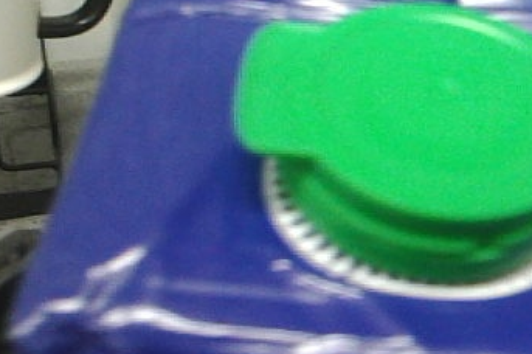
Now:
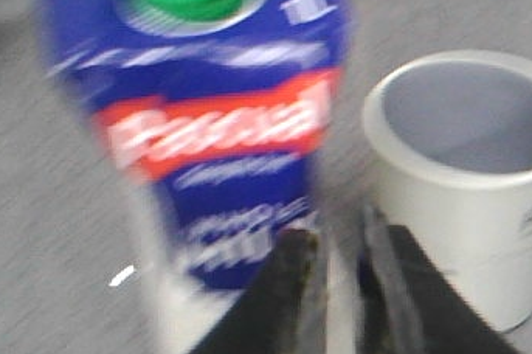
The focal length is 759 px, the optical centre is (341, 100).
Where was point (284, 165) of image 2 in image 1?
out of view
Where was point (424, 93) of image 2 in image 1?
out of view
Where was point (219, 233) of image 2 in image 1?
out of view
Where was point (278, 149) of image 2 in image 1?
out of view
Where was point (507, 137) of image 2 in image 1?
out of view
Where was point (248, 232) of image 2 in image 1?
out of view
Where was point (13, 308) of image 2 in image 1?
out of view
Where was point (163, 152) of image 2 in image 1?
out of view
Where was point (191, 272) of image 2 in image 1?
out of view
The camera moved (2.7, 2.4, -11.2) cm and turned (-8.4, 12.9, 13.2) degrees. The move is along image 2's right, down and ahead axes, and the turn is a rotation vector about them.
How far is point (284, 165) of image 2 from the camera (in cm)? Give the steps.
Same point in image 1: out of view, so can't triangulate
Depth ≈ 18.9 cm
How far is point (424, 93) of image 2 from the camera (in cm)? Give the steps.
Same point in image 1: out of view, so can't triangulate
Depth ≈ 31.8 cm
